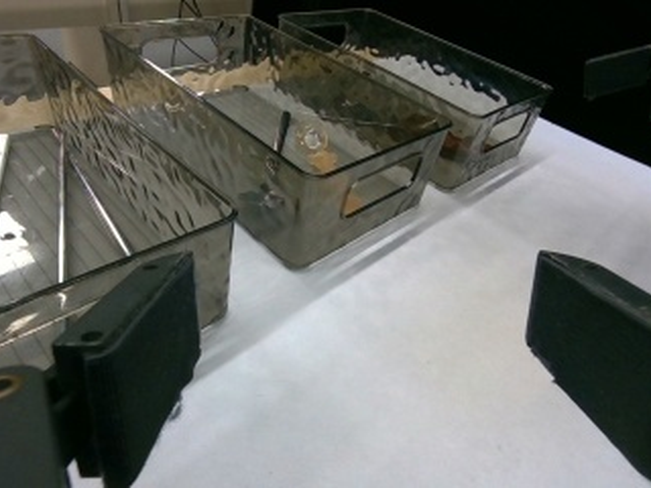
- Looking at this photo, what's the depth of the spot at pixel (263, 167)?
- It's roughly 27.1 centimetres from the lens.
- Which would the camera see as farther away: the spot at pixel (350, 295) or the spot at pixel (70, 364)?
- The spot at pixel (350, 295) is deeper.
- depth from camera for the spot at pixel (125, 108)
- I'd say 38.4 centimetres.
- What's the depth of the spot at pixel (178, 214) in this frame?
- I'd estimate 26.3 centimetres.
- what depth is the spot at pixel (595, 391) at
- It's 7.3 centimetres away.
